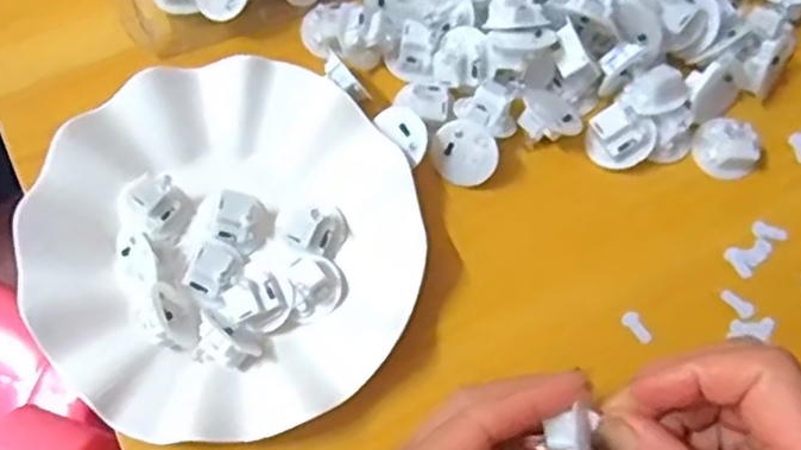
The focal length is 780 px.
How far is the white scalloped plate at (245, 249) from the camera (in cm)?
36.8
